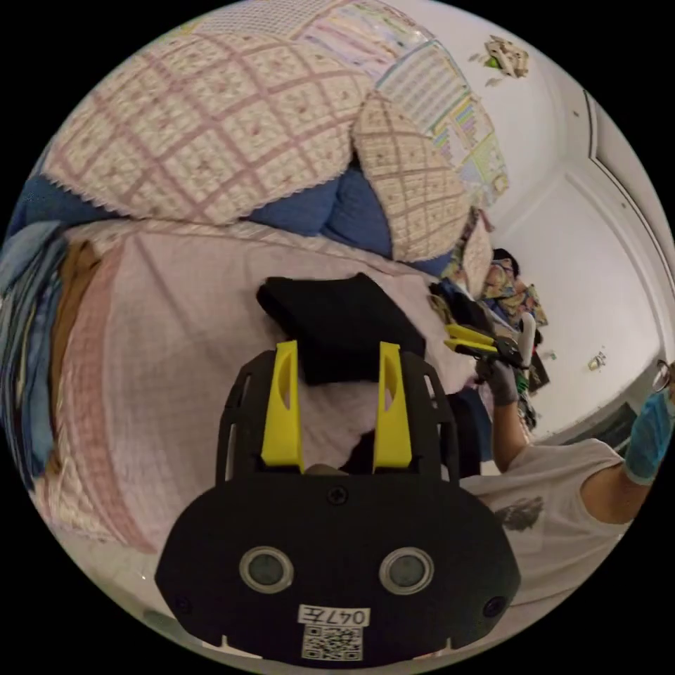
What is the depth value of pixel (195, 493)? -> Approx. 0.288 metres.
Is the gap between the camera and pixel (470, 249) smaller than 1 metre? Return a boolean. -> False
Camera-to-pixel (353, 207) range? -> Approx. 1.086 metres.
